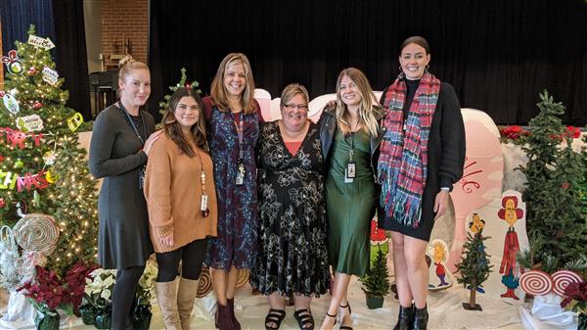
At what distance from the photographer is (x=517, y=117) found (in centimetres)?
974

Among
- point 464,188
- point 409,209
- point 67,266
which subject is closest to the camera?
point 409,209

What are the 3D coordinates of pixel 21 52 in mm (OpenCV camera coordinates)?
(-1805, -745, 3111)

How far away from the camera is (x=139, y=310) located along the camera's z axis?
276 cm

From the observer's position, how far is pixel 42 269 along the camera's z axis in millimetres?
2846

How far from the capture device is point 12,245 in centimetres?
290

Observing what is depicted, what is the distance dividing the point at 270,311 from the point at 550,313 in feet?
5.66

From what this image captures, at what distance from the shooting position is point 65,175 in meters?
3.02

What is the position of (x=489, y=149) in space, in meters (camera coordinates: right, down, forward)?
(1.55, -0.12, 3.71)

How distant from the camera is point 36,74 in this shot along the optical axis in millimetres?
3145

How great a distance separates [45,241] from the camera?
9.29ft

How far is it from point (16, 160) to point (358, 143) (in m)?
2.24

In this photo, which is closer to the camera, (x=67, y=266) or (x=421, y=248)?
(x=421, y=248)

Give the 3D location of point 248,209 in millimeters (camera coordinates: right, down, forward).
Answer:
(-245, 242, 2584)

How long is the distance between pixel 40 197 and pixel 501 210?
3223 millimetres

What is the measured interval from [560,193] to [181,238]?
8.24 ft

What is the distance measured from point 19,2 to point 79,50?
85 centimetres

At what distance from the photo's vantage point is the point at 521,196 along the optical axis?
345 cm

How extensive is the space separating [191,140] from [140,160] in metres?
0.29

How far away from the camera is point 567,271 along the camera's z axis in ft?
9.30

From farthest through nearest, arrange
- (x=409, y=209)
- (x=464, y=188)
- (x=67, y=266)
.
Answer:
(x=464, y=188), (x=67, y=266), (x=409, y=209)

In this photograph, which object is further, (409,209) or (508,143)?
(508,143)

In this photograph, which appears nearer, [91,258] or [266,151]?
[266,151]
